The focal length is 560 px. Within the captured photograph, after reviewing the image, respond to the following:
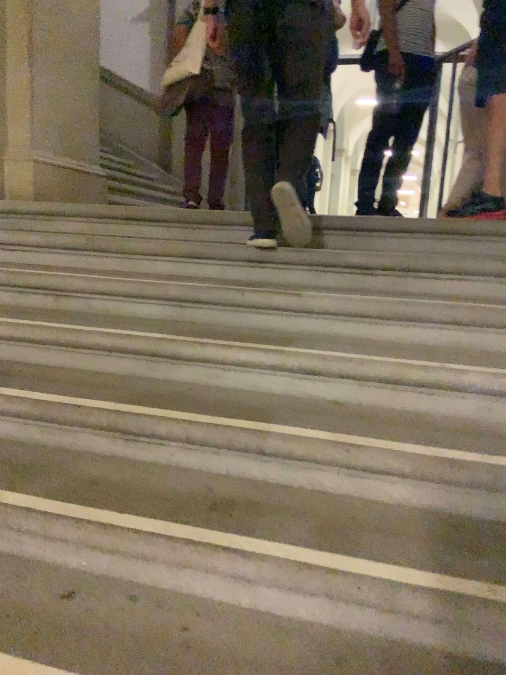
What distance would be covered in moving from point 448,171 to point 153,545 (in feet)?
9.28

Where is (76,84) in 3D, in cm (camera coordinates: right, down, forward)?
(-113, -159, 360)

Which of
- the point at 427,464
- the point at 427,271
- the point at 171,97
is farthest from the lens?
the point at 171,97

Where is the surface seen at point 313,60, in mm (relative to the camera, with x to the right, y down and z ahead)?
(245, -1072, 2217)

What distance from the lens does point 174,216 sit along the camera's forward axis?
2904 mm

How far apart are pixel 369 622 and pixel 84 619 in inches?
23.7

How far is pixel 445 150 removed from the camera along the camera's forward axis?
3.27m

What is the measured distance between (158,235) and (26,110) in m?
1.27

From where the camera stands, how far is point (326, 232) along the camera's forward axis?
251cm

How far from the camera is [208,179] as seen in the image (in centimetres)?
404

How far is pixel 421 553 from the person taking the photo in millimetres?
1214

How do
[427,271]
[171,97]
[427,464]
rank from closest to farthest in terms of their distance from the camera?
[427,464], [427,271], [171,97]

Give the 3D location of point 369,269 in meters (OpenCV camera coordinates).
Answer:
(0.48, -0.25, 2.31)

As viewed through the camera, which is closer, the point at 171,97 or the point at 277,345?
the point at 277,345

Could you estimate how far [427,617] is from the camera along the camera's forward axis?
116 centimetres

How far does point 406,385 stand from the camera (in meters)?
1.75

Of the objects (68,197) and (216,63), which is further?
(216,63)

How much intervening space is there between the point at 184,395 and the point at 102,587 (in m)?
0.64

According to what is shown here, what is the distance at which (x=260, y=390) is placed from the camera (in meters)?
1.81

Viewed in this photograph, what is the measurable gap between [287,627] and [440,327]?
1.13 meters

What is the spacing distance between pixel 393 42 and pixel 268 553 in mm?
2940

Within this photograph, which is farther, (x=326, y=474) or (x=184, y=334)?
(x=184, y=334)

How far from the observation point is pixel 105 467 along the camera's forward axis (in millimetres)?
1581
